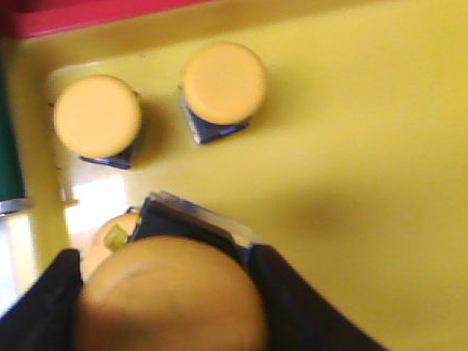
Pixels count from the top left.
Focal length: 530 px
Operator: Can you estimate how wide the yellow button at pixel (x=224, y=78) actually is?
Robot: Somewhere near 37 mm.
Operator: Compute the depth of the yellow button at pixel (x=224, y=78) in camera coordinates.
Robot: I'd estimate 237 mm.
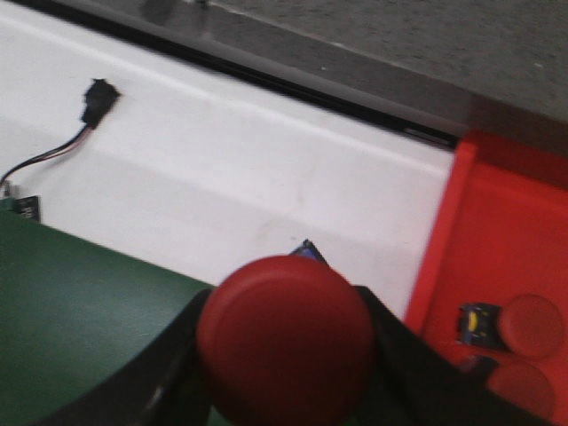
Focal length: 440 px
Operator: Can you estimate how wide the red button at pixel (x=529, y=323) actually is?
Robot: Somewhere near 37 mm.
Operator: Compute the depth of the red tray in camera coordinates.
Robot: I'd estimate 344 mm.
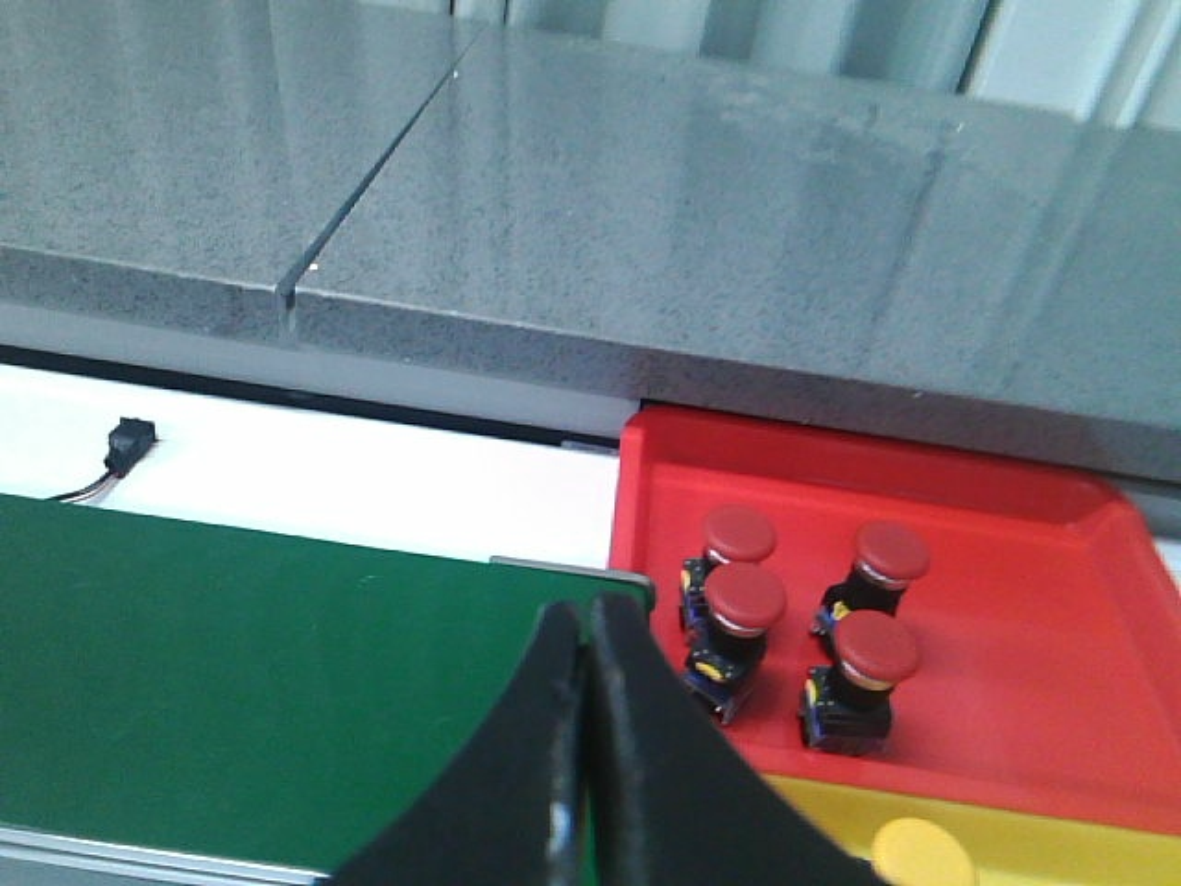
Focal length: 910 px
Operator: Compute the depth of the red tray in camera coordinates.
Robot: I'd estimate 483 mm.
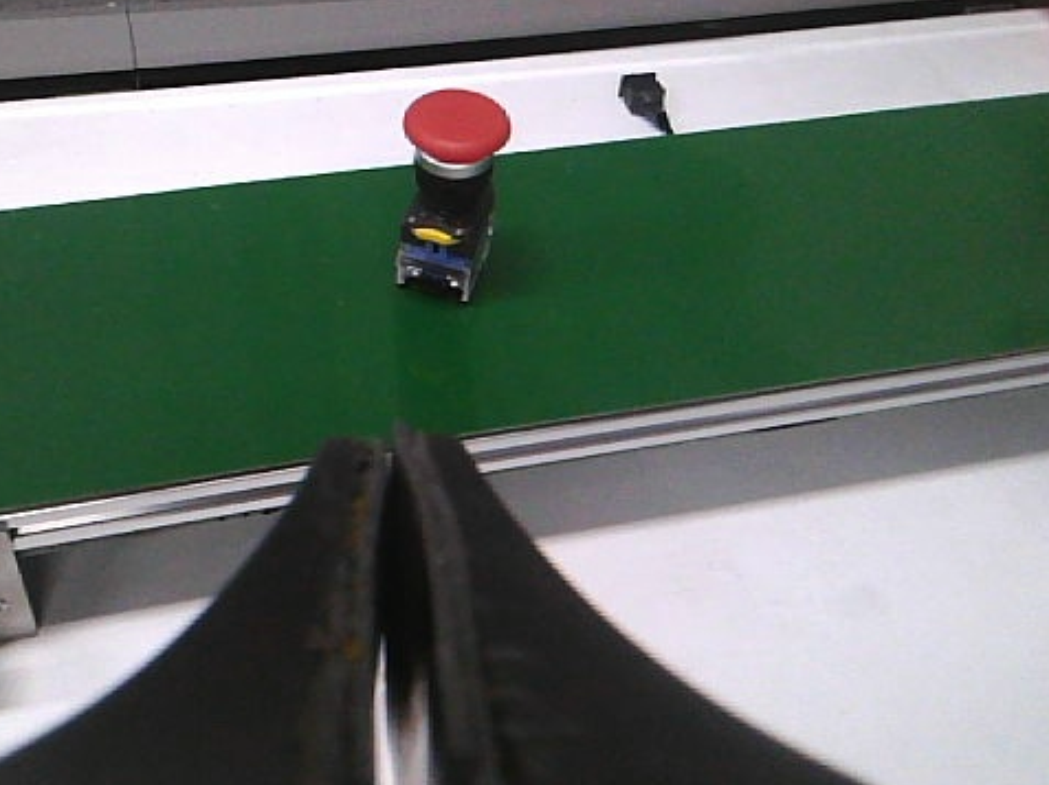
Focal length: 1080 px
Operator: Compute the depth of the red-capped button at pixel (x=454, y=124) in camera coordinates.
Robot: I'd estimate 367 mm.
